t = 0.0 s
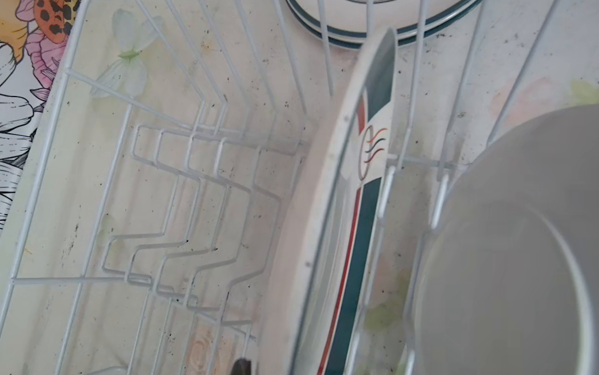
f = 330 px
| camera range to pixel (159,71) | 341mm |
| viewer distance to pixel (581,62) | 239mm |
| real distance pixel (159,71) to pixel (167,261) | 188mm |
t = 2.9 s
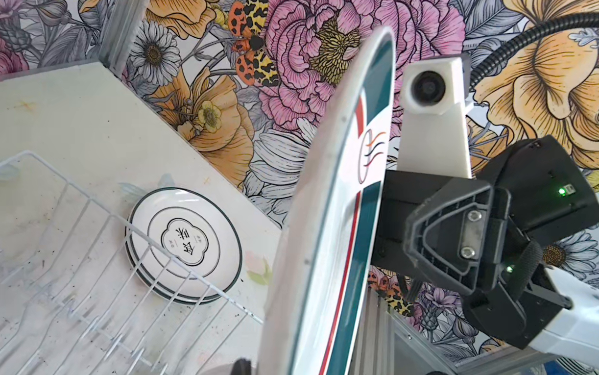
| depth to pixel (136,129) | 579mm |
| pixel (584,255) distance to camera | 638mm |
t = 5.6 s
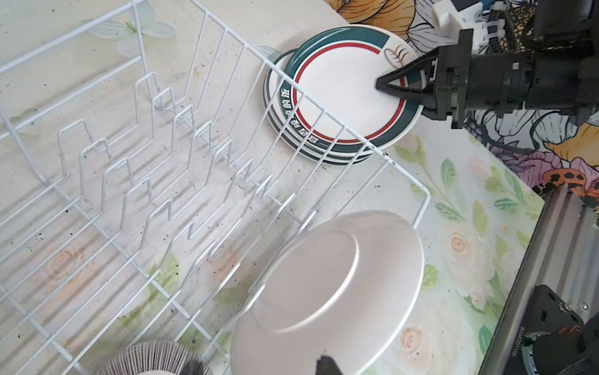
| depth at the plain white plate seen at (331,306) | 226mm |
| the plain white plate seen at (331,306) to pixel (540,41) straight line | 334mm |
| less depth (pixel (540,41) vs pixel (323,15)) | pixel (540,41) |
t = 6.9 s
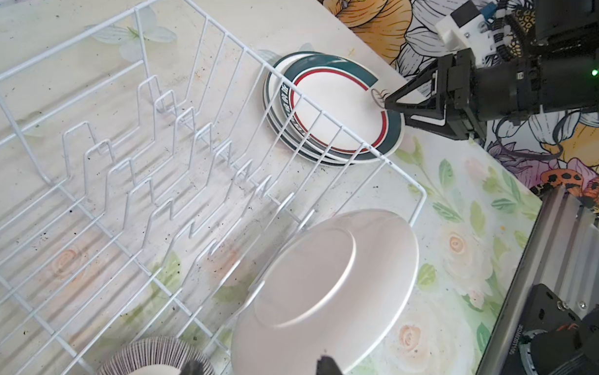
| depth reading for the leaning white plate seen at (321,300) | 236mm |
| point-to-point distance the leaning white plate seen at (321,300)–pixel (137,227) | 210mm |
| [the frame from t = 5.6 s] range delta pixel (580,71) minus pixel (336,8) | -356mm |
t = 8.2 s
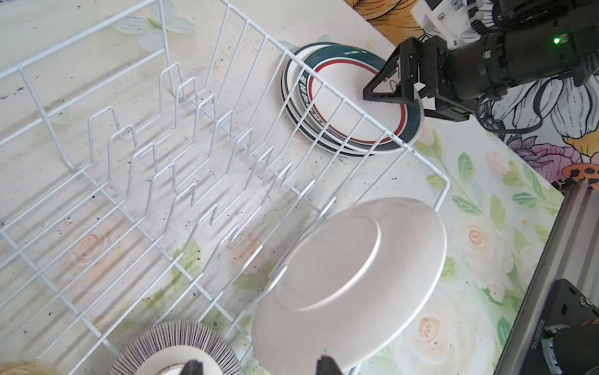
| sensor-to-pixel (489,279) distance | 450mm |
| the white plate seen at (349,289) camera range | 232mm |
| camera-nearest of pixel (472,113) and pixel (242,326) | pixel (242,326) |
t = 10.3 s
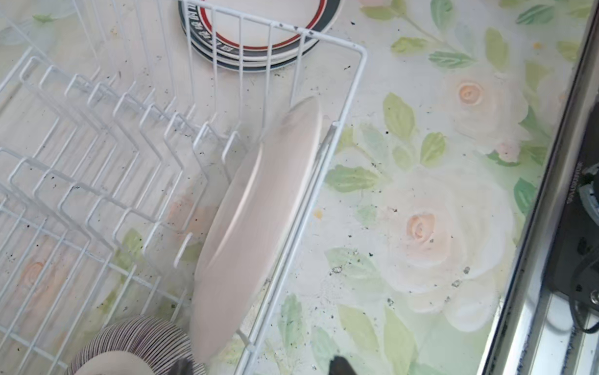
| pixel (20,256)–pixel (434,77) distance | 461mm |
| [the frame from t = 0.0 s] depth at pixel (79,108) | 367mm |
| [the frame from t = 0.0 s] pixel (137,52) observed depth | 354mm |
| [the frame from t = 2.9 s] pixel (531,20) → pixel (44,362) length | 727mm |
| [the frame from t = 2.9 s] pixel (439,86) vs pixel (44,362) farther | pixel (44,362) |
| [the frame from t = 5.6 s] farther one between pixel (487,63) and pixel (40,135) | pixel (487,63) |
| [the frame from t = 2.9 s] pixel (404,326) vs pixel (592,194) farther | pixel (404,326) |
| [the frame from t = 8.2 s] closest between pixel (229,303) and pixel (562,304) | pixel (229,303) |
